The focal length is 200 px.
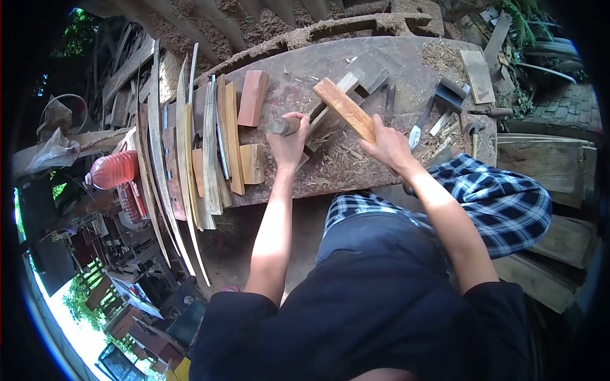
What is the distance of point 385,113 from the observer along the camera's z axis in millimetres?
506

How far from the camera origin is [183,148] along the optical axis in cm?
62.2

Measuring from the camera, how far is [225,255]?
160.3 centimetres

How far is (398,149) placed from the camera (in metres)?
0.361

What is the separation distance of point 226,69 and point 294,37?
302 millimetres

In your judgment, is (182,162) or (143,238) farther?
(143,238)

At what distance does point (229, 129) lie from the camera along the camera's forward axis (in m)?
0.568

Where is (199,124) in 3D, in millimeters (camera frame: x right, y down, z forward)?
(-414, -250, 607)

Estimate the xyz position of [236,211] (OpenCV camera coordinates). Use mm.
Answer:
(-586, 154, 1450)

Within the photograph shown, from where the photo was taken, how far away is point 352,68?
46.5 cm

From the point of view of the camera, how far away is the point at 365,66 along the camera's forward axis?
45.2 centimetres

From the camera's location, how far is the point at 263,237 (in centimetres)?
35.3

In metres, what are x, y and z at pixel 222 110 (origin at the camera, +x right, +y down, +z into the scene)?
(-0.291, -0.270, 0.560)

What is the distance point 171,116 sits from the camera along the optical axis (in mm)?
611

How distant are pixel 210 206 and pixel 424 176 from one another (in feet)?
2.158

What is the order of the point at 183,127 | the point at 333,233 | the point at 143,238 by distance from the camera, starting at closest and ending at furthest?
1. the point at 333,233
2. the point at 183,127
3. the point at 143,238

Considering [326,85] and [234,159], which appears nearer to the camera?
[326,85]

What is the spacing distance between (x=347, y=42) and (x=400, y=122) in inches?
11.86

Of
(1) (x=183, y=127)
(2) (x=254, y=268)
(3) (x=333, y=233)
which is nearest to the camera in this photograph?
(2) (x=254, y=268)

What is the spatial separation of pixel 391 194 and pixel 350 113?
0.888 m

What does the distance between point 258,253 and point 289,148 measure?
0.205 meters

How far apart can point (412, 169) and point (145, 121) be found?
3.449 ft

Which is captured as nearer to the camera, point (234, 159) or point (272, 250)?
point (272, 250)
